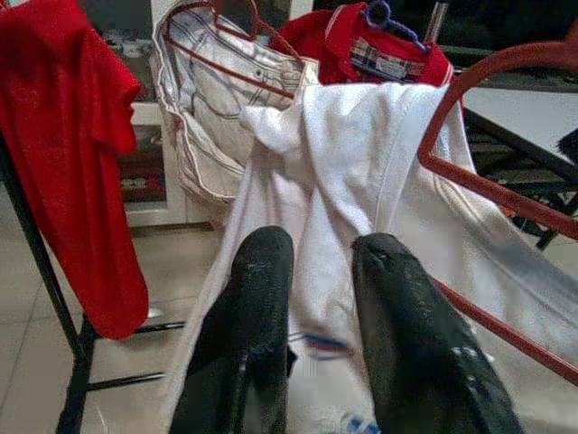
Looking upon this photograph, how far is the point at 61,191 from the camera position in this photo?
59.2 cm

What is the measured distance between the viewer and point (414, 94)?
0.638 ft

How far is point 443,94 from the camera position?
0.609 feet

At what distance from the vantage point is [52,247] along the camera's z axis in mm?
686

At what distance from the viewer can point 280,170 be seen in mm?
259

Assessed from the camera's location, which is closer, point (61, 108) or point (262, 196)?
point (262, 196)

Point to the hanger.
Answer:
(507, 195)

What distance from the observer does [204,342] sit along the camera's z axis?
0.063 metres

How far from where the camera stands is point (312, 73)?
52.2cm

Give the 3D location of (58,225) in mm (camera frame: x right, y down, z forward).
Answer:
(-411, 15, 635)

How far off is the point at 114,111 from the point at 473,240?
1.439 feet

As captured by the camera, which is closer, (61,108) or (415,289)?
(415,289)

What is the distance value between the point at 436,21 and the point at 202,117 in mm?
437

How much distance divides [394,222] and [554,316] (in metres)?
0.092

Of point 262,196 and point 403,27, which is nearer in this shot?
point 262,196

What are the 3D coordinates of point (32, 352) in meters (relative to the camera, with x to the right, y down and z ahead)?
(-0.650, 0.337, 0.903)

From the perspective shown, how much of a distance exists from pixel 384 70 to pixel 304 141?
0.471 metres

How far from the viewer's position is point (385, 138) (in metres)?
0.201
